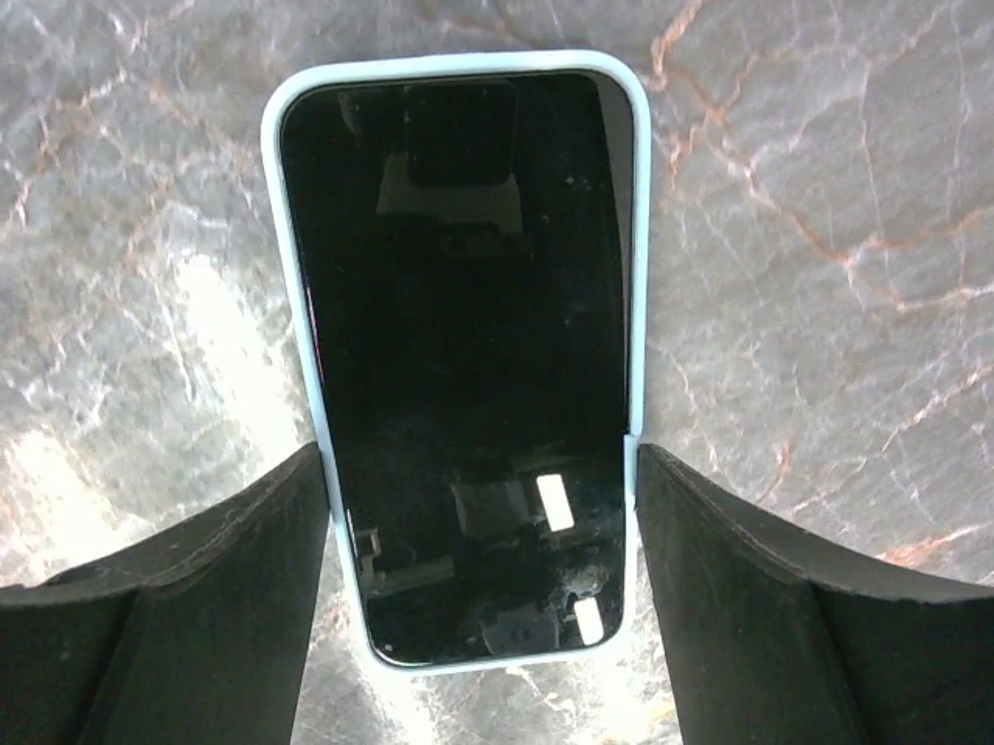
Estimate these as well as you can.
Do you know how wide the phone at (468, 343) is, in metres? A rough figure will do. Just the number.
0.08
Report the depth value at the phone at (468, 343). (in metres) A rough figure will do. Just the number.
0.14
